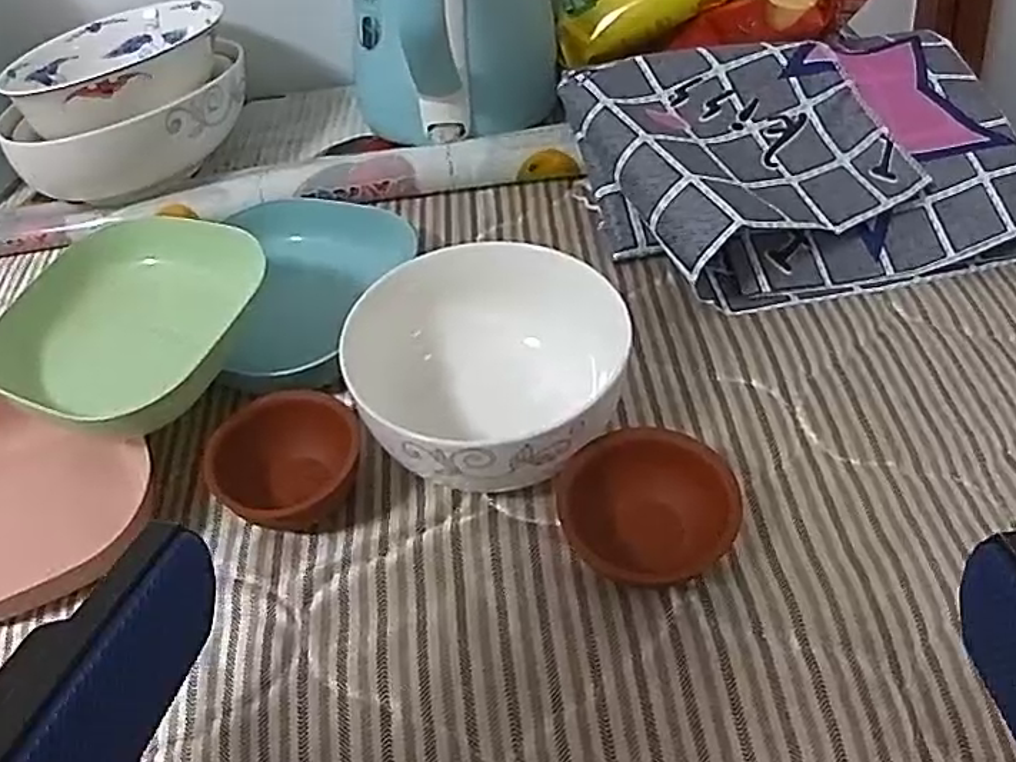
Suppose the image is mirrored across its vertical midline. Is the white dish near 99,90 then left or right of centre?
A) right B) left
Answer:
A
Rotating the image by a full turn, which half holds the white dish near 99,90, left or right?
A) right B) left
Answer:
B
